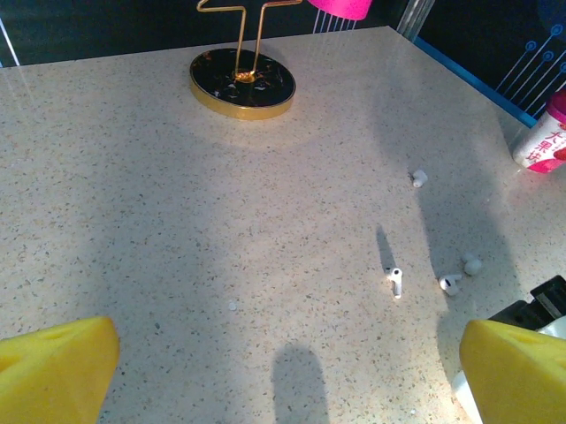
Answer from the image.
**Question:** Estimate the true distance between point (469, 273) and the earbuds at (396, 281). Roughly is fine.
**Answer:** Around 0.10 m.

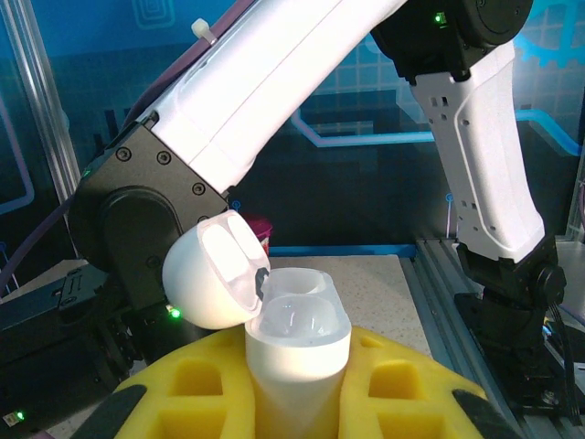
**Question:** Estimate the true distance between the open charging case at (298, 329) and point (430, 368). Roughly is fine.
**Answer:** Around 0.03 m.

